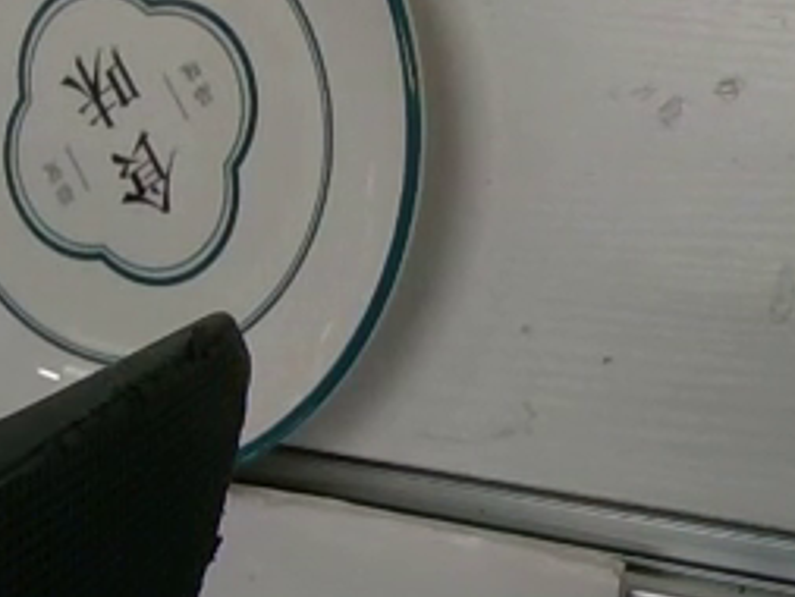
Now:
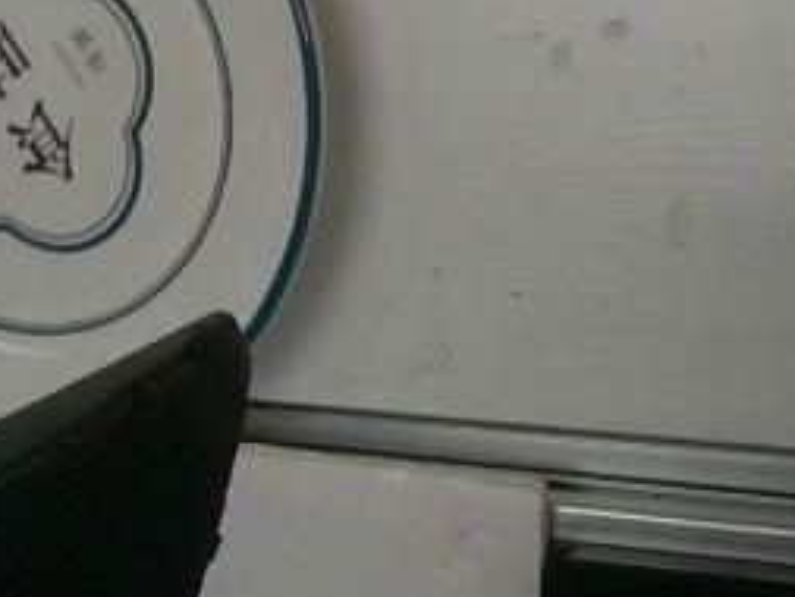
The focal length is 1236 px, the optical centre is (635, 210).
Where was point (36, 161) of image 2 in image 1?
[136, 192]
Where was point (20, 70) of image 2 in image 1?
[129, 100]
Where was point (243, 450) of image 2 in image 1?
[309, 502]
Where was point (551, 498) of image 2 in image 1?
[629, 580]
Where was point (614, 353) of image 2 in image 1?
[706, 429]
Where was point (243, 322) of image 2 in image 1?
[324, 368]
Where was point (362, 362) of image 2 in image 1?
[443, 420]
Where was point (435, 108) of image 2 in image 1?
[537, 160]
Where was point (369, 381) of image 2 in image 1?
[448, 441]
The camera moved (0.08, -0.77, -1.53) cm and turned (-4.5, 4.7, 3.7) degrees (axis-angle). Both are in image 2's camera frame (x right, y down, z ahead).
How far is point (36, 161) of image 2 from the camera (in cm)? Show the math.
Same point in image 1: (136, 192)
Lens distortion: small
With the camera's turn undone = (136, 192) rotated by (4.5, -4.7, -3.7) degrees = (9, 129)
Parallax in y = 129 - 161 = -32 px
Pixels from centre = 129 - 210 = -81 px
Depth = (focal length * move down - pixels from centre * move ahead) / parallax = (1236 * (-0.77) - (-81) * (-1.53)) / (-32) = (-951.72 - 123.93) / (-32) = -1075.65 / (-32) = 33.6 cm
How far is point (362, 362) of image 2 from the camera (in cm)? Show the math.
Same point in image 1: (443, 420)
Lens distortion: small
With the camera's turn undone = (443, 420) rotated by (4.5, -4.7, -3.7) degrees = (351, 339)
Parallax in y = 339 - 362 = -23 px
Pixels from centre = 339 - 210 = 129 px
Depth = (focal length * move down - pixels from centre * move ahead) / parallax = (1236 * (-0.77) - 129 * (-1.53)) / (-23) = (-951.72 - (-197.37)) / (-23) = -754.35 / (-23) = 32.8 cm
